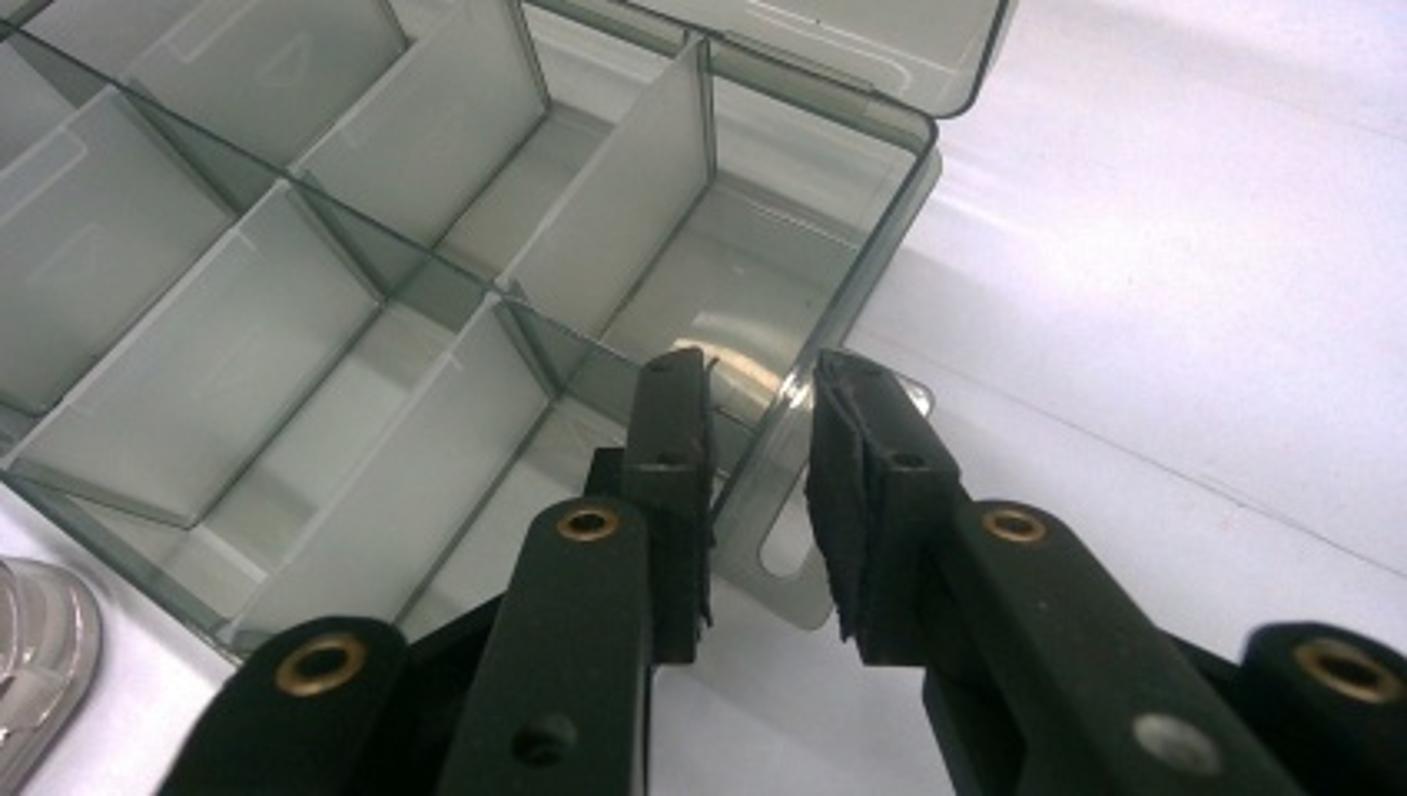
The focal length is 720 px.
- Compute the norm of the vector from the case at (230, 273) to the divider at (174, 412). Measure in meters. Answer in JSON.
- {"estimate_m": 0.028}
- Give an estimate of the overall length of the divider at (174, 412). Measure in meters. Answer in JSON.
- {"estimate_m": 0.060}
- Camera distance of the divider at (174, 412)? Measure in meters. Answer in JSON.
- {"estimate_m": 0.128}
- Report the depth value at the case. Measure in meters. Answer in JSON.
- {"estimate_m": 0.125}
